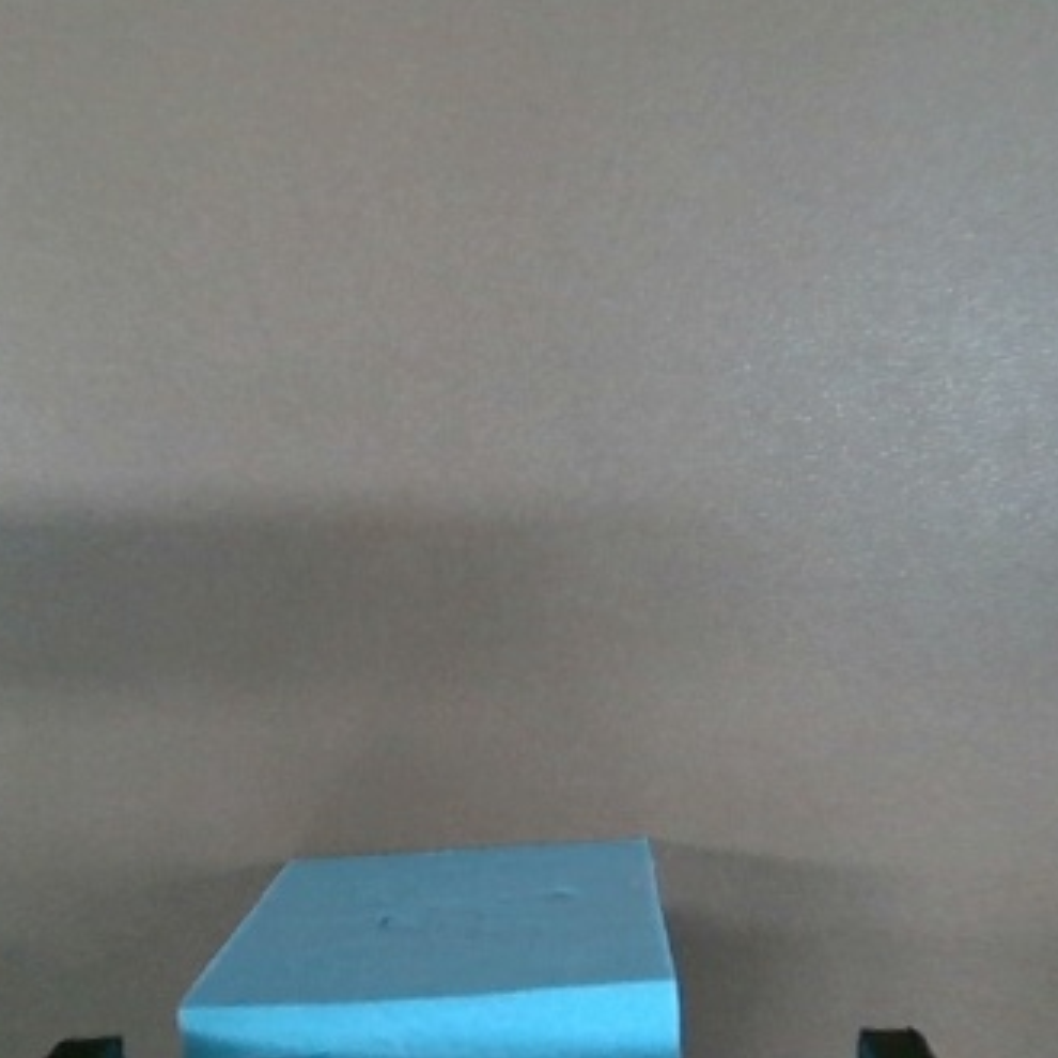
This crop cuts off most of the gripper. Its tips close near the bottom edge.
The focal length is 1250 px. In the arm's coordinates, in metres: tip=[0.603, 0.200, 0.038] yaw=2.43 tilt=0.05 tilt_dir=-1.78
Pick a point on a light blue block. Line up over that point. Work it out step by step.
Light blue block: pixel (434, 1040)
Going straight down, the gripper lands at: (494, 1056)
Error right in the picture ≈ -0.006 m
Error up in the picture ≈ 0.011 m
Picture right, in the arm's axes = (cos(yaw), sin(yaw)) = (cos(2.43), sin(2.43)) = (-0.757, 0.653)
Picture up, in the arm's axes = (-sin(yaw), cos(yaw)) = (-0.653, -0.757)
Move = error right * picture right + error up * picture up = -0.006 * (-0.757, 0.653) + 0.011 * (-0.653, -0.757) = (-0.003, -0.012) m
Goal = tip + move = (0.603, 0.200) + (-0.003, -0.012) = (0.600, 0.188) m
Length of the move = sqrt((-0.003)^2 + (-0.012)^2) = 0.012 m
Already lined up (within 0.02 m)? 0.012 < 0.02, so yes
